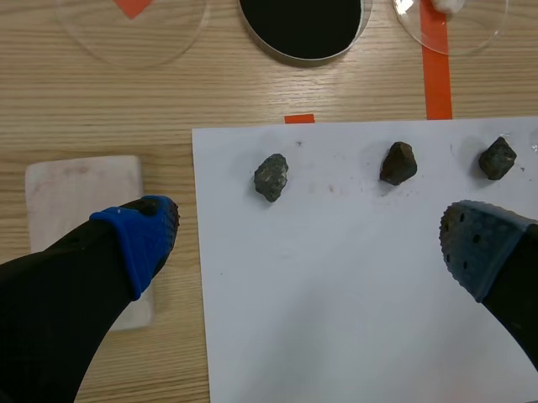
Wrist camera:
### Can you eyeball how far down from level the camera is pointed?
82°

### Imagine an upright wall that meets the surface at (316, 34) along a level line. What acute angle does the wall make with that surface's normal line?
4°

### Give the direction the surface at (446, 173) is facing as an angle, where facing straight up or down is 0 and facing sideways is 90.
0°

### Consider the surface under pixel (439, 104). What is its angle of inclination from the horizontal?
0°

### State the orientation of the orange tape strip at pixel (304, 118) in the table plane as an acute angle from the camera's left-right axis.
2°

